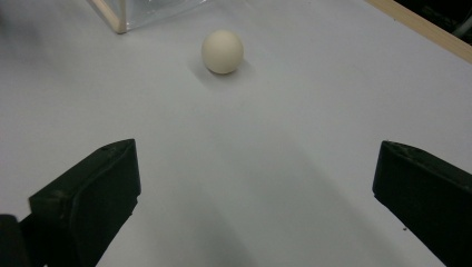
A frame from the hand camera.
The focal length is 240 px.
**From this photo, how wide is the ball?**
approx. 1.5 in

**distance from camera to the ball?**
approx. 8.4 in

